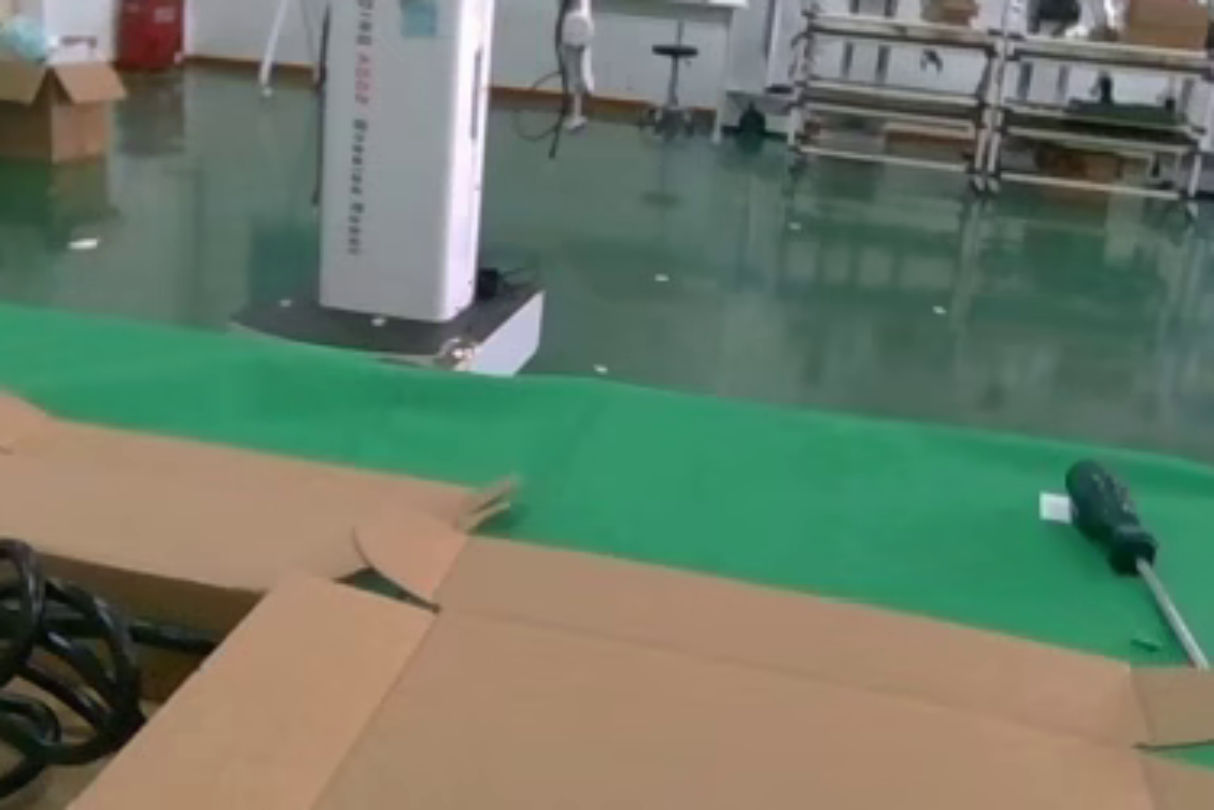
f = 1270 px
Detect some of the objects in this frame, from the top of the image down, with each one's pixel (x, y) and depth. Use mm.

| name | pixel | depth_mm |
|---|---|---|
| metal shelf rack | [841, 117] | 6410 |
| screwdriver | [1105, 514] | 649 |

